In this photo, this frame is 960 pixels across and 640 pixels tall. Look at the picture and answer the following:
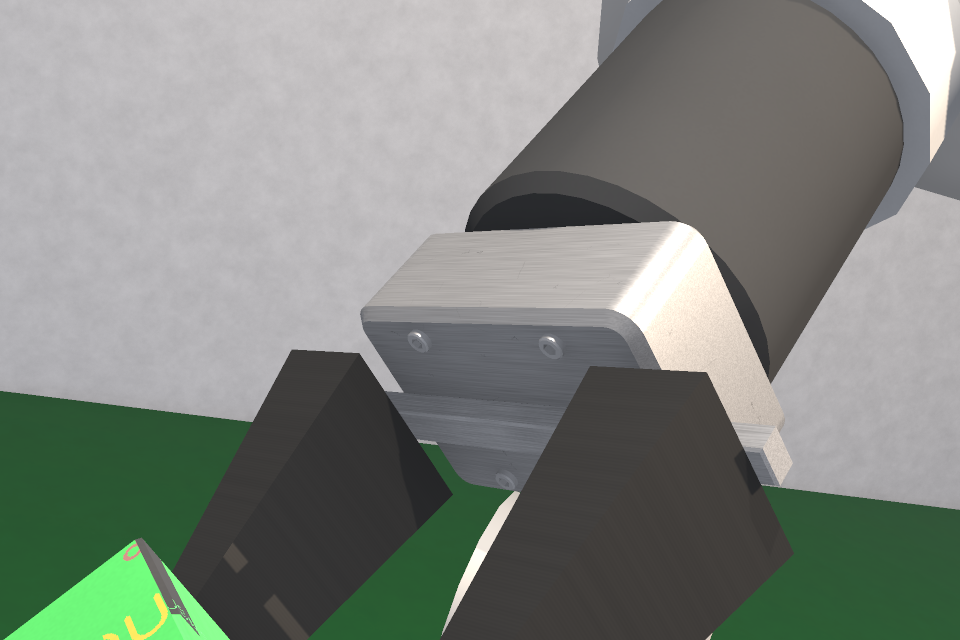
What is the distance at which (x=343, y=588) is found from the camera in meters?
0.230

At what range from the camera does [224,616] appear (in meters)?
0.210

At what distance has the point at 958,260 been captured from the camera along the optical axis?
3.828 metres

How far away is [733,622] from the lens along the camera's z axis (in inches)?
116.84

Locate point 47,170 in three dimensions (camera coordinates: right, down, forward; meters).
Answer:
(-1.100, -0.380, 2.975)

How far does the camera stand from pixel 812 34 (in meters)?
0.244

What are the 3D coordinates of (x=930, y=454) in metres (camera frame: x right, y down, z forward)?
(1.573, 0.470, 4.086)

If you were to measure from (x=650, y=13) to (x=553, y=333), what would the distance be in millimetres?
103

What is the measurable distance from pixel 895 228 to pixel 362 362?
12.302 feet

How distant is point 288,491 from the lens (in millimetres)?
220

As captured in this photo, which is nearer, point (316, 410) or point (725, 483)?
point (725, 483)

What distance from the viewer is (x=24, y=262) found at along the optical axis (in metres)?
3.040

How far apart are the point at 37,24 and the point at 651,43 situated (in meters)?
2.908

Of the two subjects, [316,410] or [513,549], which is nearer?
[513,549]

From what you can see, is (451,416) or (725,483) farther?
(451,416)

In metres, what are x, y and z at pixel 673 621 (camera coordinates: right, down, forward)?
(0.030, 0.046, 0.178)

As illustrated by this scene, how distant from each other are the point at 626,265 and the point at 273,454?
7.7 cm

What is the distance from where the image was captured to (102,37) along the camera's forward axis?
290.0 centimetres

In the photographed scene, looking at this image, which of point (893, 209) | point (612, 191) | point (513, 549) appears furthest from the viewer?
point (893, 209)

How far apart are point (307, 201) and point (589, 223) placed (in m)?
3.018

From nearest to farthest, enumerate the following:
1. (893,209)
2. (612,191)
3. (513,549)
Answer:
(513,549)
(612,191)
(893,209)

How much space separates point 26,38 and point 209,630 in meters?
2.988

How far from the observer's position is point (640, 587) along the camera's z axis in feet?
0.568
